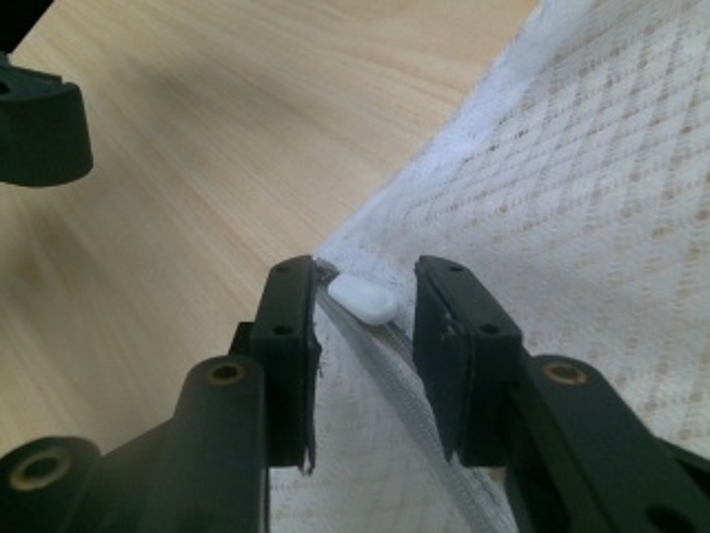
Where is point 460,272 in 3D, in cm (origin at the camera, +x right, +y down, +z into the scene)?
(1.9, 0.1, 8.7)

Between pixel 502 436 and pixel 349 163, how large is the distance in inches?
4.04

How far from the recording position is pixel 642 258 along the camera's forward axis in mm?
108

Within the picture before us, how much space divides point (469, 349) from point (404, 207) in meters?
0.077

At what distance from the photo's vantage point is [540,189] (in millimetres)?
126

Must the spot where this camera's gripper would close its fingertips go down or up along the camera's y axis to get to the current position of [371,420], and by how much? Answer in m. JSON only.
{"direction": "down", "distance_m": 0.032}

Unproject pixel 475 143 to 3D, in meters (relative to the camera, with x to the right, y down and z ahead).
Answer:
(0.034, -0.035, 0.138)

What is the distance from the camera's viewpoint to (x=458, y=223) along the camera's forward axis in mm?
132

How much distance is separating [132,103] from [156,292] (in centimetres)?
9.9

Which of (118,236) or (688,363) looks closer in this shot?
(688,363)

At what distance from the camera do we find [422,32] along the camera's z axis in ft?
0.519

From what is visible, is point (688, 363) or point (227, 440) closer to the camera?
point (227, 440)

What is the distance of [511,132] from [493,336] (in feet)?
0.278

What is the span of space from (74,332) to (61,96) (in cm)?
11.7

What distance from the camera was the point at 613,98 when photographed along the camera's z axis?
0.121 metres

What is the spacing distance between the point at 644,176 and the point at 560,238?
0.072ft

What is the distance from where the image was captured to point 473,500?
103 millimetres

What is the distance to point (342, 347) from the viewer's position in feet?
0.430

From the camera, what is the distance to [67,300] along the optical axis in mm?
187

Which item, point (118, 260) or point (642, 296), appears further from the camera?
point (118, 260)

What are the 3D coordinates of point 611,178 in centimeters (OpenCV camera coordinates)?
(6.0, -2.1, 11.7)

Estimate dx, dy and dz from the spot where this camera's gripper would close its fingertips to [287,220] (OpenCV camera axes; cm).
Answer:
(-2.3, -2.1, 4.3)

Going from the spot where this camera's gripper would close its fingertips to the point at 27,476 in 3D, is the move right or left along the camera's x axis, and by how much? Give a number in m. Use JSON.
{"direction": "left", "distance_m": 0.040}

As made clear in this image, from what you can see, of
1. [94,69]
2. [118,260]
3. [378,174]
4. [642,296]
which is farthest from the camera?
[94,69]

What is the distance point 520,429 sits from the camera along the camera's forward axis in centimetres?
6.7

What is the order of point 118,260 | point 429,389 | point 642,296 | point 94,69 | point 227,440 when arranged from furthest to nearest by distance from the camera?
point 94,69 → point 118,260 → point 642,296 → point 429,389 → point 227,440

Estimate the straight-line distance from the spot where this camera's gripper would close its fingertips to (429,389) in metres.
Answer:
0.033
